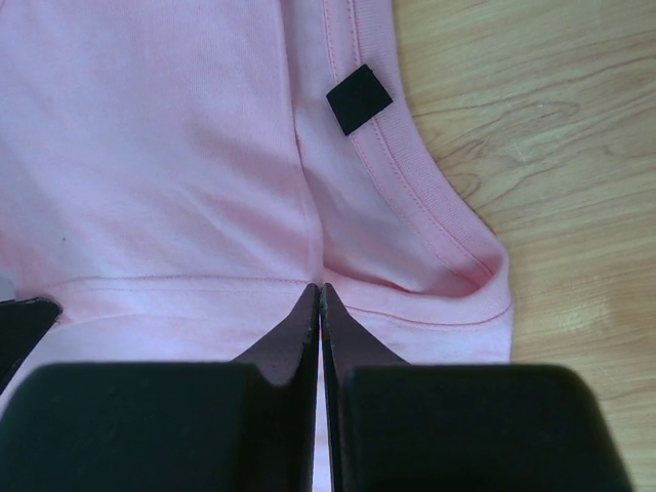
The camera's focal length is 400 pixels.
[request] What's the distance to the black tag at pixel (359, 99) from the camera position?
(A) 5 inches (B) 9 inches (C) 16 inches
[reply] A
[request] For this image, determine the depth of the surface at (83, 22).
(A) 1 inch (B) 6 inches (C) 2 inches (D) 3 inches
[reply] B
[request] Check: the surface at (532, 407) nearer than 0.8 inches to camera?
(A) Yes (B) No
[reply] B
